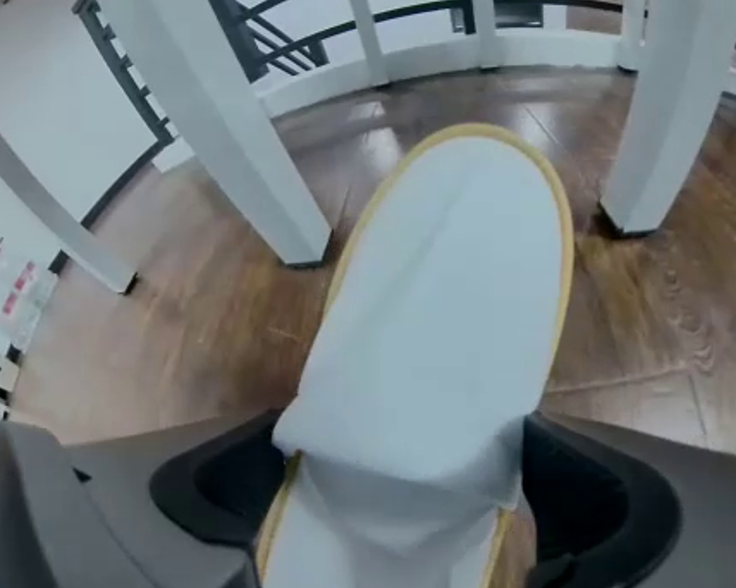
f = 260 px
(1) What is the distance between the slipper at (447, 303) and the spot at (561, 93), measured point to point? Roughly is fine.
Solution: approximately 72 cm
(2) What's the length of the vector from the spot at (190, 298) to the spot at (528, 251)? Roughly is fine.
Solution: approximately 46 cm
(3) quick check: the spot at (528, 251) or the spot at (190, 298) closer to cam?
Solution: the spot at (528, 251)
(4) How far back from the lens is the slipper at (447, 303)? Roughly is fine.
Solution: approximately 9 cm
(5) What's nearer the camera in this picture, the spot at (540, 231) or the spot at (537, 88)?
Solution: the spot at (540, 231)
